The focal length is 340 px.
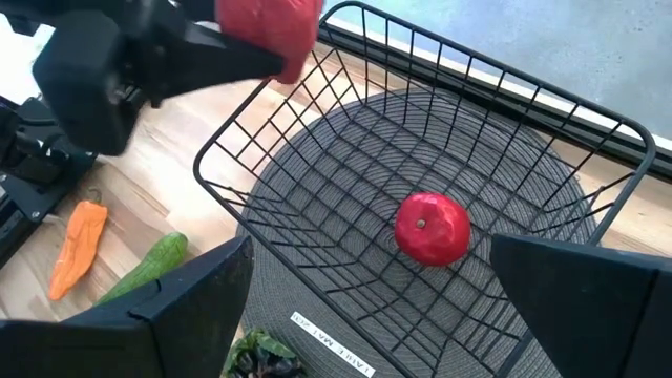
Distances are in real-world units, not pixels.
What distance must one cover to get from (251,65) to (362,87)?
240mm

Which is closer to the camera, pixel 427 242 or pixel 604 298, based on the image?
pixel 604 298

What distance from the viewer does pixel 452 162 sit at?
1.235 ft

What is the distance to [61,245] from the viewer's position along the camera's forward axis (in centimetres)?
46.1

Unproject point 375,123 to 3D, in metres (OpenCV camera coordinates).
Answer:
(0.039, -0.081, 0.415)

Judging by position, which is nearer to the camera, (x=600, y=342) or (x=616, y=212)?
(x=600, y=342)

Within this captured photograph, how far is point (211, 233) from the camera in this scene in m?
0.415

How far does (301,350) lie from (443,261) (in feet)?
0.553

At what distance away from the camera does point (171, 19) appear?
171mm

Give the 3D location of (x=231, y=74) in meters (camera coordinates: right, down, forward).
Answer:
(-0.073, -0.076, 0.223)

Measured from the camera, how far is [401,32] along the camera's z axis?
0.454 metres

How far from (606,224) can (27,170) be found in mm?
626

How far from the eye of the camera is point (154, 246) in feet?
1.281

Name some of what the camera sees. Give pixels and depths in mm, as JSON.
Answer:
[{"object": "red apple", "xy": [431, 228], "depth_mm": 294}]

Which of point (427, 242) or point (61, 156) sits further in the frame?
point (61, 156)

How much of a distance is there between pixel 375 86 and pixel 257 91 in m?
0.178

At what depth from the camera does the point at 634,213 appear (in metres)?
0.320

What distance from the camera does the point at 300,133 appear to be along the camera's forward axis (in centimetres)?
43.5
